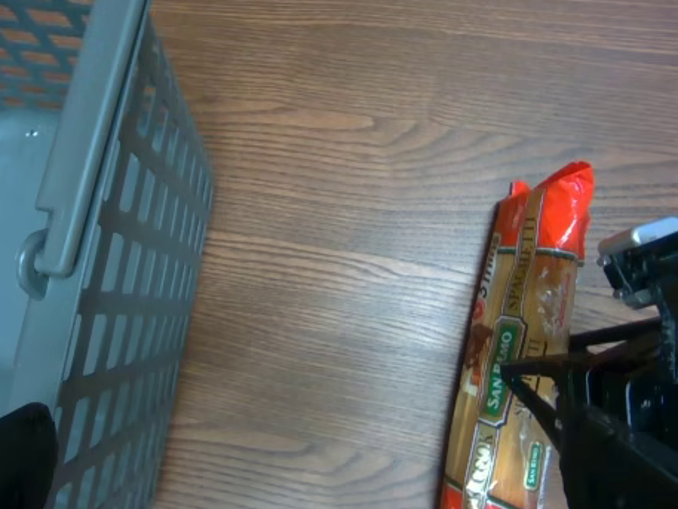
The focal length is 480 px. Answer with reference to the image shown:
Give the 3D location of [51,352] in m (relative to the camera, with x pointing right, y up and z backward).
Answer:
(-0.091, -0.031, -0.144)

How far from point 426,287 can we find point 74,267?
0.309 meters

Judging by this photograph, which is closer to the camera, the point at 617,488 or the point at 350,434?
the point at 617,488

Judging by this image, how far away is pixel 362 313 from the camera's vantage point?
1.338ft

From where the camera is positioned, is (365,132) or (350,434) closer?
(350,434)

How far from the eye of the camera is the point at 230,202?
0.422 m

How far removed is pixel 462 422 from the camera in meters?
0.368

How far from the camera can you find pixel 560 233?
13.50 inches

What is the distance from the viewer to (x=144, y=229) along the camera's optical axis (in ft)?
0.785

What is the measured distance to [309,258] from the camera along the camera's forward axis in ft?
1.361

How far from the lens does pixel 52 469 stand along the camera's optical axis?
0.244 feet

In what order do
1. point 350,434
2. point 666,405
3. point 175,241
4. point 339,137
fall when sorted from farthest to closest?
point 339,137 → point 350,434 → point 175,241 → point 666,405

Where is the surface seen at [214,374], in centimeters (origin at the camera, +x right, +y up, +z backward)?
(-10.6, -10.2, -40.1)

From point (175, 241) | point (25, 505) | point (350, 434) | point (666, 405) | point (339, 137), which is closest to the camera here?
point (25, 505)

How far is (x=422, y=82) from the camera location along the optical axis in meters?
0.438

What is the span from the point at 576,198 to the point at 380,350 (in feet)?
0.607

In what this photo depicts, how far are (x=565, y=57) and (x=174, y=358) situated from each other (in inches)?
16.56

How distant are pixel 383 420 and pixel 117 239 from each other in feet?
0.893

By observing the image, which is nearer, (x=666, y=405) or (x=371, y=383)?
(x=666, y=405)

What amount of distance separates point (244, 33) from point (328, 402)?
0.342 meters

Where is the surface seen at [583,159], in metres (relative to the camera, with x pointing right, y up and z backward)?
(0.207, 0.081, -0.427)

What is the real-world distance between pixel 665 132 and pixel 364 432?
359 millimetres

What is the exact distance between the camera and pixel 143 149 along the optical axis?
0.216 meters
